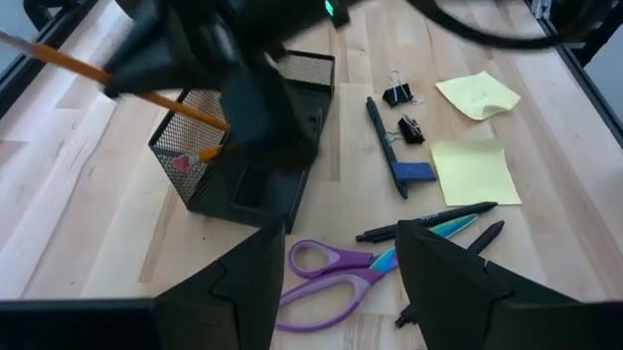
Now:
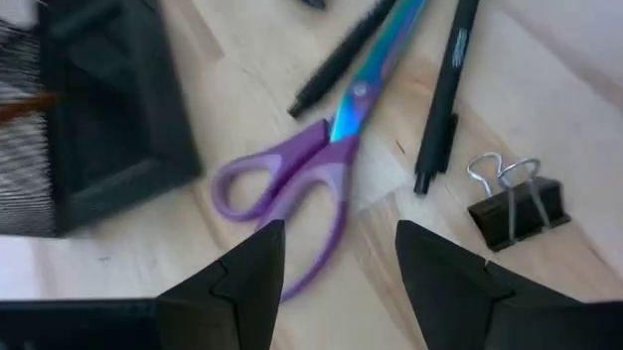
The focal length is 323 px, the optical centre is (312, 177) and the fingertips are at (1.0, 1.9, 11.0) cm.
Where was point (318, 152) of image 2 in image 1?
[359, 268]
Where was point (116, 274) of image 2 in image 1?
[206, 251]
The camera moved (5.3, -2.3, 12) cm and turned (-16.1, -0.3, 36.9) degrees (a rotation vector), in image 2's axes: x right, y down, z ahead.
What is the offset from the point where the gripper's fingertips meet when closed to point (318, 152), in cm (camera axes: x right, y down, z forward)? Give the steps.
In image 1: (359, 268)
Lens distortion: small
Without the rotation = (359, 268) rotated by (16.1, 0.3, -36.9) degrees = (376, 136)
Disparity in x = 376 − 318 = 58 px
Pixels from centre = 376 − 312 = 64 px
Depth = (focal length × move right − pixels from centre × move ahead) ÷ disparity = (323 × 5.3 − 64 × 12) ÷ 58 = (1711.9 − 768) ÷ 58 = 943.9 ÷ 58 = 16.3 cm
Right of the camera = (x − centre x) × depth ÷ focal length = (318 − 312) × 16.3 ÷ 323 = 0.3 cm
Down from the camera = (y − centre y) × depth ÷ focal length = (152 − 177) × 16.3 ÷ 323 = -1.3 cm
From the fingertips = (right, down, depth) − fingertips = (0.3, -1.3, 16.3) − (1.0, 1.9, 11.0) = (-0.7, -3.2, 5.3) cm
Would closing now pinch that exact spot? no
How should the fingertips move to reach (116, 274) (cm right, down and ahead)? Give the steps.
In image 1: (206, 251)
Lens distortion: small
Without the rotation = (206, 251) rotated by (16.1, 0.3, -36.9) degrees = (248, 210)
Disparity in x = 248 − 116 = 132 px
Pixels from centre = 248 − 312 = -64 px
Depth = (focal length × move right − pixels from centre × move ahead) ÷ disparity = (323 × 5.3 − (-64) × 12) ÷ 132 = (1711.9 − (-768)) ÷ 132 = 2479.9 ÷ 132 = 18.8 cm
Right of the camera ≈ -11.6 cm
Down from the camera ≈ 5.7 cm
From the fingertips = (right, down, depth) − fingertips = (-11.6, 5.7, 18.8) − (1.0, 1.9, 11.0) = (-12.6, 3.8, 7.8) cm
Would closing now pinch that exact spot? no
